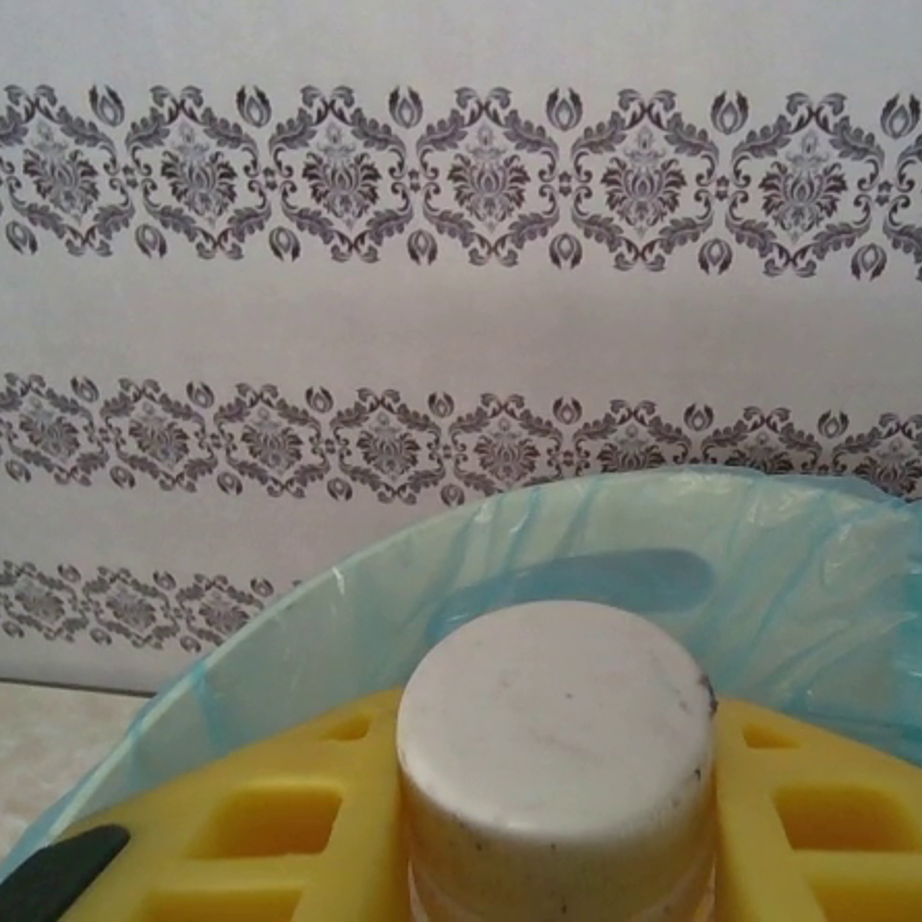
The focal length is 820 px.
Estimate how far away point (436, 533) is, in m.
0.215
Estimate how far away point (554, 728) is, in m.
0.075
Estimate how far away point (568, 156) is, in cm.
30.8
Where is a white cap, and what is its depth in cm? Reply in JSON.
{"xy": [556, 719], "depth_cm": 7.5}
